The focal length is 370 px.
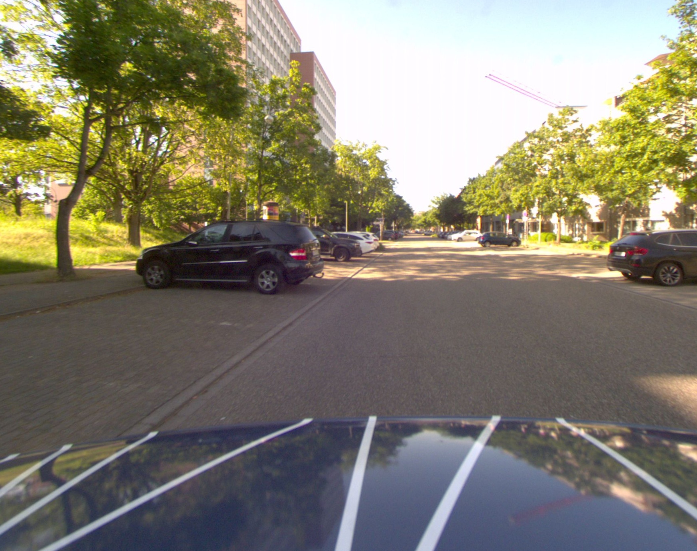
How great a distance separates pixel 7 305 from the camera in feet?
25.2

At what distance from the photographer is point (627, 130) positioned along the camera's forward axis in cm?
1313

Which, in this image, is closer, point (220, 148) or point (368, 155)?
point (220, 148)

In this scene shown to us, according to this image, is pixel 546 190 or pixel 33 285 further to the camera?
pixel 546 190

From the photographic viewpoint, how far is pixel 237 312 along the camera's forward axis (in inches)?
300

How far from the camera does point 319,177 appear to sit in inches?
819

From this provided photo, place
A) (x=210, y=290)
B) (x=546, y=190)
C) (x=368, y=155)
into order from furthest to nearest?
(x=546, y=190) → (x=368, y=155) → (x=210, y=290)

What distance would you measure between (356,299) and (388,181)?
21.1 metres

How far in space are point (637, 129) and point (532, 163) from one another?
50.6 ft

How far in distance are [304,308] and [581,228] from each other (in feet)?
129

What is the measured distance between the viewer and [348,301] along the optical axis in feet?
29.3

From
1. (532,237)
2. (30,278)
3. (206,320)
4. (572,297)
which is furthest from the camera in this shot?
(532,237)

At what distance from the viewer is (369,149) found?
89.6ft

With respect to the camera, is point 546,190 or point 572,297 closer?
point 572,297

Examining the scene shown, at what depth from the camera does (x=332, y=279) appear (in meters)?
12.7

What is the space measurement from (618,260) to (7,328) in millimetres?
13895

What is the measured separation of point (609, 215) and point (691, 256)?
2746 centimetres

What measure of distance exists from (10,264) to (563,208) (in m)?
34.2

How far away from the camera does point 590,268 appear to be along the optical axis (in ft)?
48.3

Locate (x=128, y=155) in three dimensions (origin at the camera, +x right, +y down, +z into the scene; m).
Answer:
(-9.84, -5.43, 16.69)

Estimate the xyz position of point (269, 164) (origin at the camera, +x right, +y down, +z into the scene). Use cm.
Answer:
(-459, -653, 2122)

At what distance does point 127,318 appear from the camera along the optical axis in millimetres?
7002

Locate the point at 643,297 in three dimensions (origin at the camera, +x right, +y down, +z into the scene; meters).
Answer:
(7.42, 0.54, 8.78)
